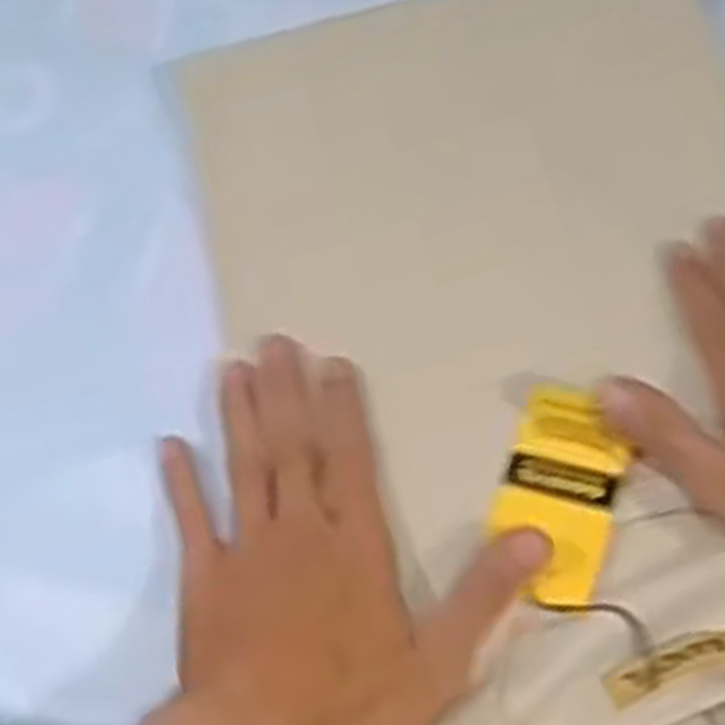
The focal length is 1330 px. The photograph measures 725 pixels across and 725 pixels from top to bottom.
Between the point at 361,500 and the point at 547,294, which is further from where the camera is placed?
the point at 547,294

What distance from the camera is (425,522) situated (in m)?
0.59

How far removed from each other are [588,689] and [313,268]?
0.22 meters

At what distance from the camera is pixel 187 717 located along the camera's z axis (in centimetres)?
45.1

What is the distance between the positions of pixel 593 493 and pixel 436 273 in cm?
13.7

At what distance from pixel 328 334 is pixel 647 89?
180mm

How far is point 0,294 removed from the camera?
1.964 feet

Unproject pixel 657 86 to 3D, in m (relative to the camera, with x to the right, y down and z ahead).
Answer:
(0.131, -0.123, 0.586)

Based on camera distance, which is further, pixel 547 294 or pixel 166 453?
pixel 547 294

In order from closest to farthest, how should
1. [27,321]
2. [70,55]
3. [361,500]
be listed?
1. [361,500]
2. [27,321]
3. [70,55]

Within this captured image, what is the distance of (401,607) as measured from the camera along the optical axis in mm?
513

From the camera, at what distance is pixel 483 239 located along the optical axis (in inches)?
23.82

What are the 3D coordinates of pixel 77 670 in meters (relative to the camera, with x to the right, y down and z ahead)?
(-0.107, 0.116, 0.514)

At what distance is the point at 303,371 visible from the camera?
1.848 feet

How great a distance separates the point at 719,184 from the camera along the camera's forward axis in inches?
23.14

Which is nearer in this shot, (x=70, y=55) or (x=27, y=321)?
(x=27, y=321)

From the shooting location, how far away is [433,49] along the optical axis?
59.4cm

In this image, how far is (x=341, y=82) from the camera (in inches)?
23.47

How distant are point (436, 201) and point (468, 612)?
7.79 inches

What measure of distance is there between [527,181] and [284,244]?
11.4 cm

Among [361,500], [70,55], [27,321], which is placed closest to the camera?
[361,500]

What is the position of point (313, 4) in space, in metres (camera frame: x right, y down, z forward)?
(-0.025, -0.183, 0.670)

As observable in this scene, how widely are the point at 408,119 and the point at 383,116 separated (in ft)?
0.04
